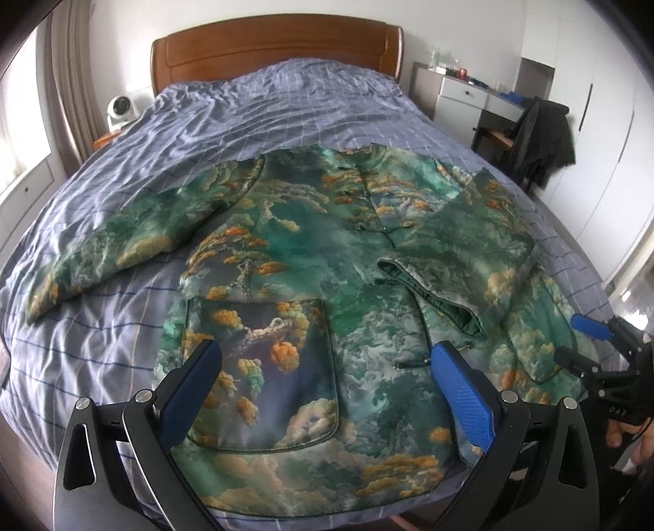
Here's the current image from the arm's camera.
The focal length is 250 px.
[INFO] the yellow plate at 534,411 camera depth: No yellow plate in view
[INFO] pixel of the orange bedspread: Not found
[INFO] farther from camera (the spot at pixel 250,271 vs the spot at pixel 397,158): The spot at pixel 397,158
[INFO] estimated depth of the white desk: 48.8 inches
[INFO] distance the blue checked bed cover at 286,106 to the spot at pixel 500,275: 41.1 inches
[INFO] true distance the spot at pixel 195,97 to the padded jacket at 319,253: 56.5 inches
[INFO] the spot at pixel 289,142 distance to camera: 22.7 inches
